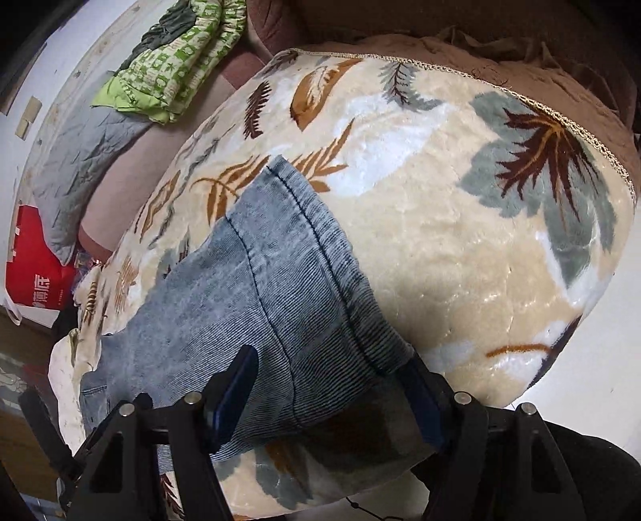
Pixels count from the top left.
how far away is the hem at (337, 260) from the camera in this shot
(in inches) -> The distance between the lens and the hem at (337, 260) is 4.9 inches.
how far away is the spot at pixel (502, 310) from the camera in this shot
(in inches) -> The distance between the lens and the spot at pixel (502, 310) is 3.6 inches.
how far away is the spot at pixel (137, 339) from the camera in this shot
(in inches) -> The distance between the lens and the spot at pixel (137, 339) is 8.9 inches.
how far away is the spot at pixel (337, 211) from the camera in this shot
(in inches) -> The distance between the lens and the spot at pixel (337, 211) is 6.0 inches.
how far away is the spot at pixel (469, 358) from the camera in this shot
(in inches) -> The distance between the lens and the spot at pixel (469, 358) is 3.8 inches.
